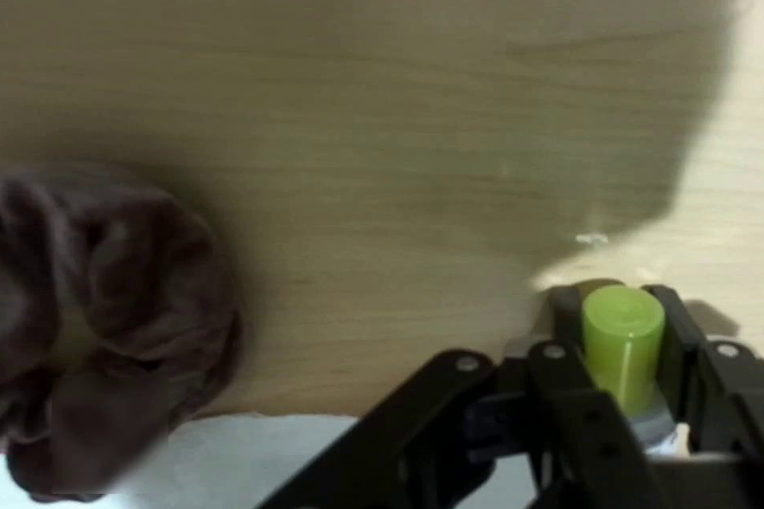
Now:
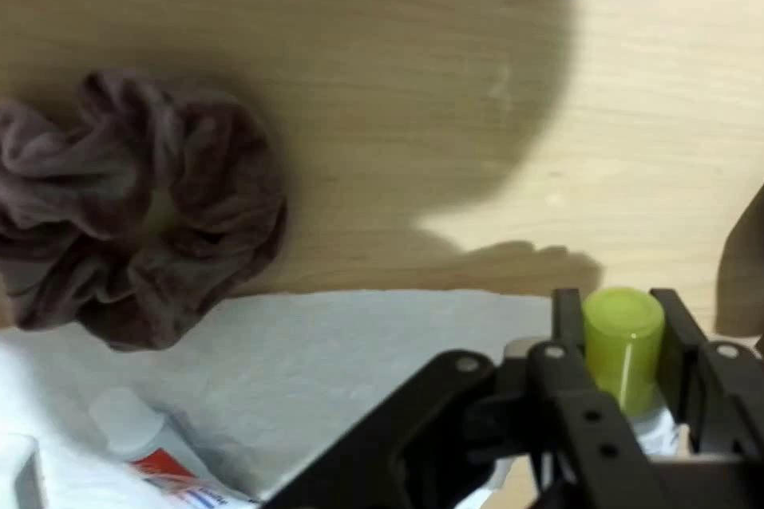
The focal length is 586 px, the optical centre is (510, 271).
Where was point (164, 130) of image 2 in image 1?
[60, 243]
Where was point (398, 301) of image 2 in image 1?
hidden
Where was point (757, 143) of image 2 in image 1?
out of view
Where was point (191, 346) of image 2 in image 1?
[148, 474]
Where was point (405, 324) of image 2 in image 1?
hidden
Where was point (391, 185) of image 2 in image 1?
[376, 286]
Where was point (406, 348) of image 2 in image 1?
hidden
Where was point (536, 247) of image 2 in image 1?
hidden
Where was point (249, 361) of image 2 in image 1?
[218, 489]
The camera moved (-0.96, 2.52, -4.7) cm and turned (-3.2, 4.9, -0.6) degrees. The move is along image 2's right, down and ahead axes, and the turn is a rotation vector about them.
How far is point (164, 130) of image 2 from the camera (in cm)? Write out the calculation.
Same point in image 1: (60, 243)
Lens distortion: small
With the camera's turn undone = (60, 243) rotated by (3.2, -4.9, 0.6) degrees = (-27, 201)
Disparity in x = -27 - 164 = -191 px
Pixels from centre = -27 - 510 = -537 px
Depth = (focal length * move right - pixels from centre * move ahead) / disparity = (586 * (-0.96) - (-537) * (-4.7)) / (-191) = (-562.56 - 2523.9) / (-191) = -3086.46 / (-191) = 16.2 cm
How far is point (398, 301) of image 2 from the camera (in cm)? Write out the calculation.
Same point in image 1: hidden, so can't triangulate
Estimated depth ~ 23.0 cm
